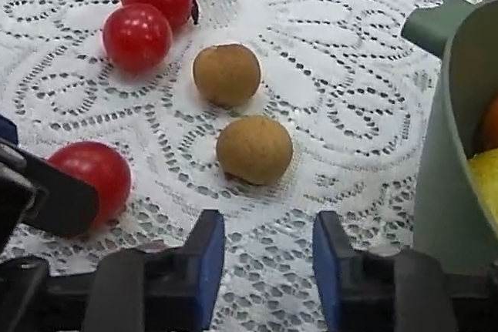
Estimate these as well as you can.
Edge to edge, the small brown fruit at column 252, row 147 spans 28mm.
